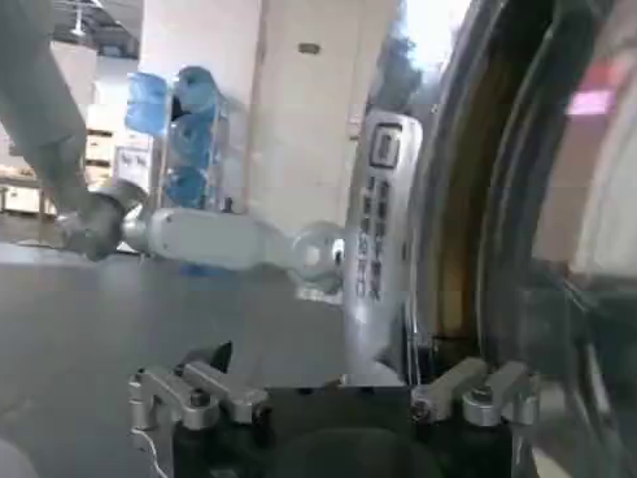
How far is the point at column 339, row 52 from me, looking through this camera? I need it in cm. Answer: Around 347.3 cm.
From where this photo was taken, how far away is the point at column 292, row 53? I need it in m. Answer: Around 3.426 m.
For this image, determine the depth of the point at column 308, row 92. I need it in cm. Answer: Around 346.4 cm.
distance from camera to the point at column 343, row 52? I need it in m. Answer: Around 3.476 m.
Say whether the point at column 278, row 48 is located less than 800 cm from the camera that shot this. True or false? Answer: True.
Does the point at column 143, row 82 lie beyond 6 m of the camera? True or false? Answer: False.
